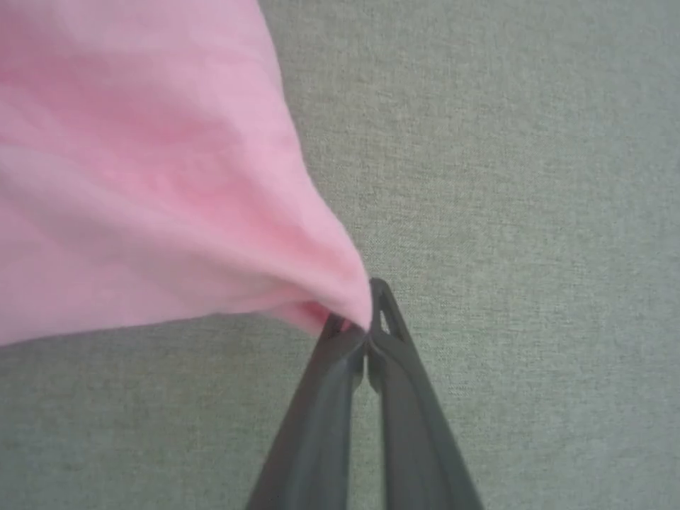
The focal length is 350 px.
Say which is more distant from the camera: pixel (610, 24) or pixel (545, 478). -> pixel (610, 24)
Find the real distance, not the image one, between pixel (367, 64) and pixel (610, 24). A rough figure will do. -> 15 centimeters
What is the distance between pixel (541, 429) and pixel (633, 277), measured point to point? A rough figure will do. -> 9 centimeters
